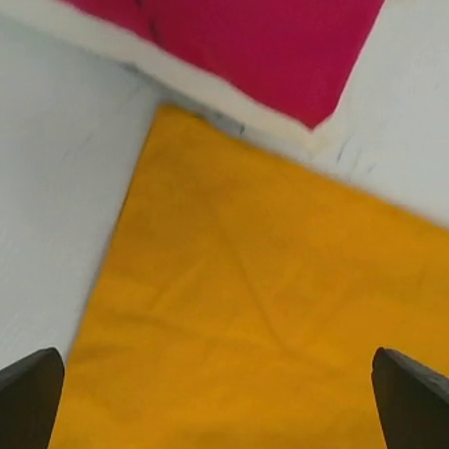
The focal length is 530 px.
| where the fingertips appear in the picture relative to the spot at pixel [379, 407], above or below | above |
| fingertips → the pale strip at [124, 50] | 17 centimetres |
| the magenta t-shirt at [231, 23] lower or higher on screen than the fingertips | higher |
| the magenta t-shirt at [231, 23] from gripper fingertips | 17 centimetres |
